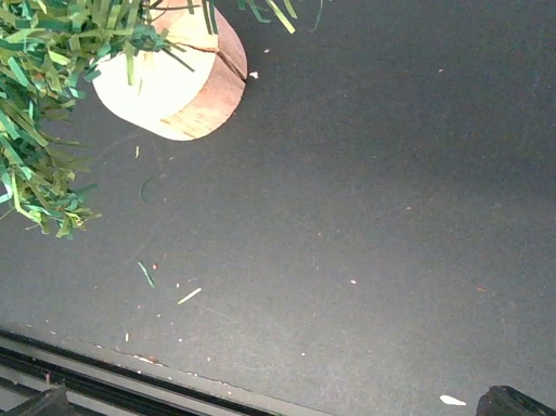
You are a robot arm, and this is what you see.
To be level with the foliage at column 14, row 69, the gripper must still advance 6.8 centimetres.
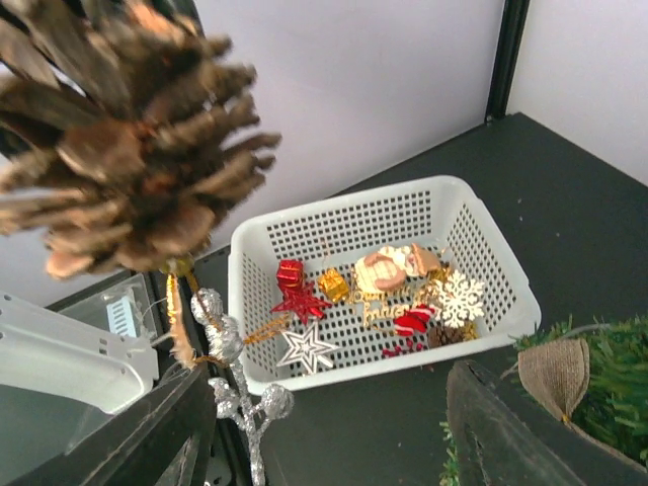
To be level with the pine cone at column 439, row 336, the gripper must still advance 32.8 centimetres.
